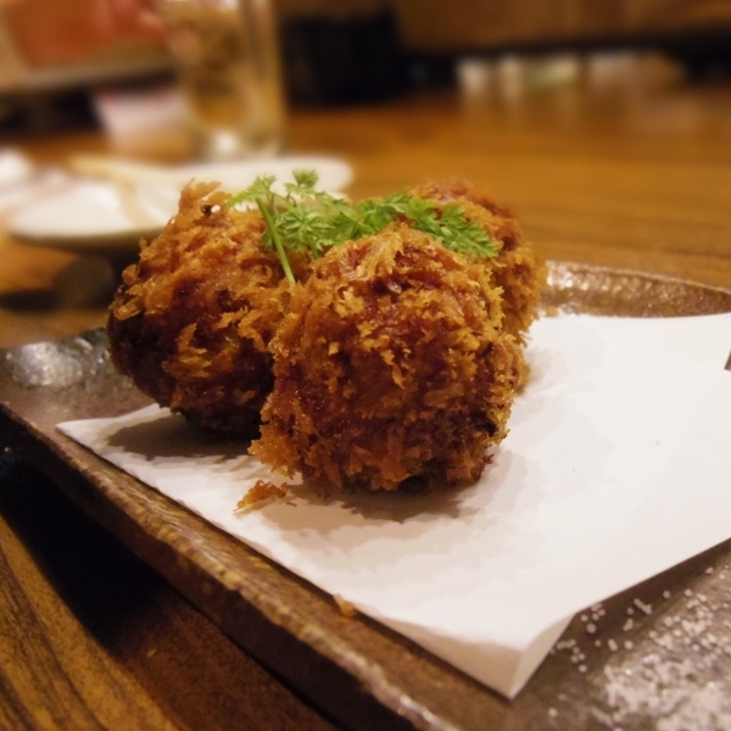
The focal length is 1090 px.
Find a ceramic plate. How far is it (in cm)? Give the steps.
Pixel: (144, 202)
Edge pixels: (10, 232), (344, 161)
Span in pixels = sqrt((344 - 10)^2 + (232 - 161)^2) = 341 px
Actual span ≈ 10.6 cm
Distance from the camera = focal length * actual span / span in pixels = 1090 * 10.6 / 341 = 33.9 cm
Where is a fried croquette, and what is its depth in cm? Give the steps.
Pixel: (389, 367)
Edge pixels: (308, 476), (472, 260)
Span in pixels = sqrt((472 - 308)^2 + (476 - 260)^2) = 271 px
Actual span ≈ 4.6 cm
Distance from the camera = focal length * actual span / span in pixels = 1090 * 4.6 / 271 = 18.5 cm
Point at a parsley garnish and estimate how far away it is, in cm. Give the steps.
Pixel: (352, 219)
Edge pixels: (228, 202), (491, 239)
Span in pixels = sqrt((491 - 228)^2 + (239 - 202)^2) = 266 px
Actual span ≈ 5.1 cm
Distance from the camera = focal length * actual span / span in pixels = 1090 * 5.1 / 266 = 20.9 cm
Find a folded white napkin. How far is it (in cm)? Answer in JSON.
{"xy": [541, 496], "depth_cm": 19.1}
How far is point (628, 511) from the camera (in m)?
0.185
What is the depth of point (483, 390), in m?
0.185
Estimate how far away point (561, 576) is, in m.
0.171
